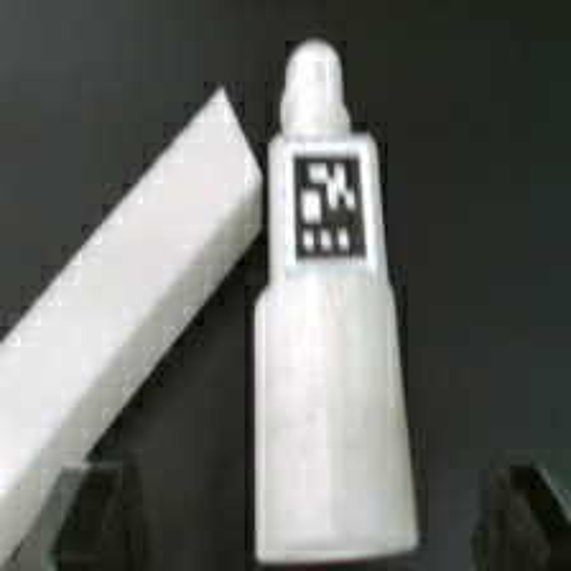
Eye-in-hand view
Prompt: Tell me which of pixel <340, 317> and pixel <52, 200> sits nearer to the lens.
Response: pixel <340, 317>

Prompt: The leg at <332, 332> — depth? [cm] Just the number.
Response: 10.3

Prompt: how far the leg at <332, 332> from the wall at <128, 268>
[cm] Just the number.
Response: 5.7

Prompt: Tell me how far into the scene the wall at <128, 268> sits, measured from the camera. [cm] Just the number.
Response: 11.2

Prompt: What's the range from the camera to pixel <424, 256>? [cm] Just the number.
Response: 15.2

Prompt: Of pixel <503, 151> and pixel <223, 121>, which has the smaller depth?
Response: pixel <223, 121>

